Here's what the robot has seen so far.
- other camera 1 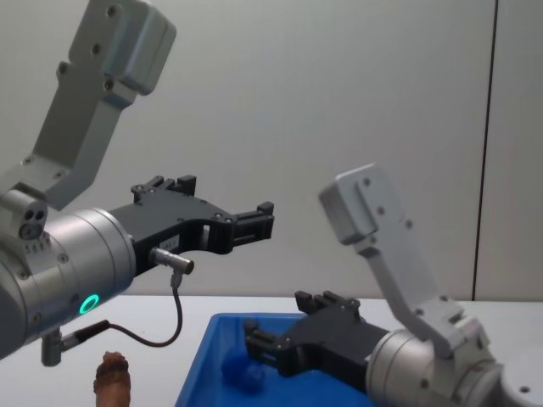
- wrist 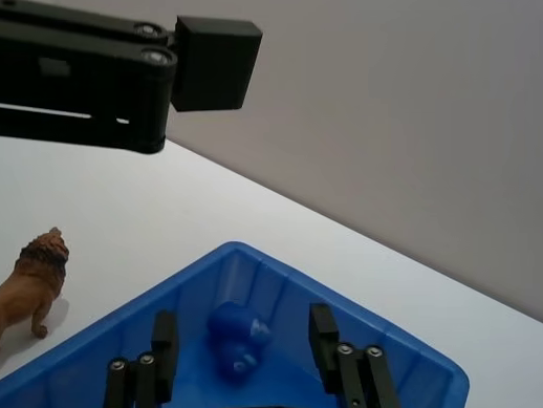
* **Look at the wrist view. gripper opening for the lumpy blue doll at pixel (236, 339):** 4.2 centimeters
